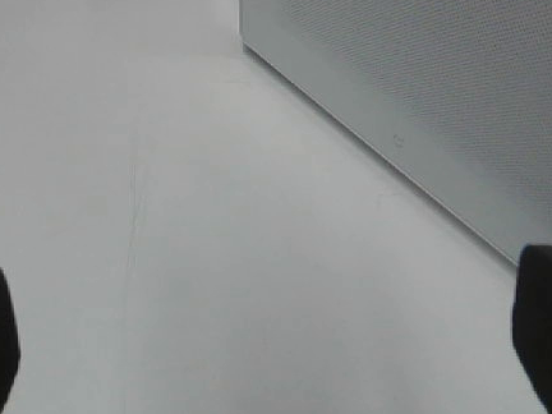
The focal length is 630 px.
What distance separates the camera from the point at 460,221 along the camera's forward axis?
1.445 ft

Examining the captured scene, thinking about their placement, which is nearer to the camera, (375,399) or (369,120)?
(375,399)

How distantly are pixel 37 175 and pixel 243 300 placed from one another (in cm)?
17.8

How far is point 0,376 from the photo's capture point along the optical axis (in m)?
0.117

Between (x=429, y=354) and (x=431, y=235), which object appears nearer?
(x=429, y=354)

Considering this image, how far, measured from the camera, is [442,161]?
1.365 ft

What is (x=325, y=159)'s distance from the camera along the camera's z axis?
0.469 m

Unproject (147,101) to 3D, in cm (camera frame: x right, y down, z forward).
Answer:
(-10.3, -8.4, 49.8)

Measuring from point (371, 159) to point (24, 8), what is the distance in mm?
348

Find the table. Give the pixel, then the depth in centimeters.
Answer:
(54, 123), 48.1 centimeters

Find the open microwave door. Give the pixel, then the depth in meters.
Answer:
[437,60], 0.369 meters

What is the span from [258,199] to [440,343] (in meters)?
0.150

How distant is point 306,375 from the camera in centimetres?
37.2

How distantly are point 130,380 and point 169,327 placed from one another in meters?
0.036

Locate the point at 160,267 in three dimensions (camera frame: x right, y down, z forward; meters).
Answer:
(-0.074, 0.039, 0.410)

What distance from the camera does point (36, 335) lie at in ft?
1.250

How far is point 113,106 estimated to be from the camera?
0.493 metres

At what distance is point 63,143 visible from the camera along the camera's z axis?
46.9 centimetres

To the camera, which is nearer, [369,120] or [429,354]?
[429,354]
